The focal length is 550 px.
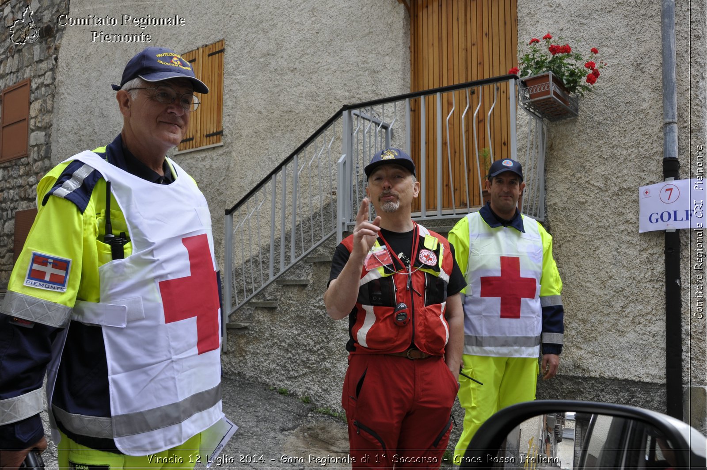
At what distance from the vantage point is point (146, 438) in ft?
5.38

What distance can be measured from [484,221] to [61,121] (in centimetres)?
901

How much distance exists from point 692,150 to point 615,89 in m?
0.80

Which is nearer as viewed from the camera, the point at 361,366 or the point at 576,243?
the point at 361,366

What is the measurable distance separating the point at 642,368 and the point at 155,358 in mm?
3564

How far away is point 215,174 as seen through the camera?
25.7 feet

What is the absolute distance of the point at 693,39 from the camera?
159 inches

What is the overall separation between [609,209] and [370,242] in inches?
115

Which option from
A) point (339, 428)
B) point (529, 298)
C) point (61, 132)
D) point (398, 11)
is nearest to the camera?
point (529, 298)

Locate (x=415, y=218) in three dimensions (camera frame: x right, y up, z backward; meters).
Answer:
(0.53, 0.14, -4.62)

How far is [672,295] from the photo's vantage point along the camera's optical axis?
12.6ft

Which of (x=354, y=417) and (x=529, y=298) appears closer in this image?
(x=354, y=417)

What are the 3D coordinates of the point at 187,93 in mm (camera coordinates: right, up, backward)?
(-589, 502, -1934)

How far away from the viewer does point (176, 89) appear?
1891mm

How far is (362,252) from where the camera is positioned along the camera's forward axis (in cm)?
209

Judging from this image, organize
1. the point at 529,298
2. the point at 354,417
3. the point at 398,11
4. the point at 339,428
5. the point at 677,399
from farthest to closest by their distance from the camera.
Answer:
the point at 398,11 → the point at 339,428 → the point at 677,399 → the point at 529,298 → the point at 354,417

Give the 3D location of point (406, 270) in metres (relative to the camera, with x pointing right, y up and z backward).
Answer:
(0.23, -0.15, -2.35)

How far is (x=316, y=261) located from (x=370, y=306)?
285 centimetres

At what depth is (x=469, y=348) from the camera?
2.95 m

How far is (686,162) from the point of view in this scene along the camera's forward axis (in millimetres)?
3932

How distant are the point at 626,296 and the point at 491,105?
7.87 feet

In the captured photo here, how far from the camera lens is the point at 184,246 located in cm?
182

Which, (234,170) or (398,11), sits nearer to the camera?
(398,11)
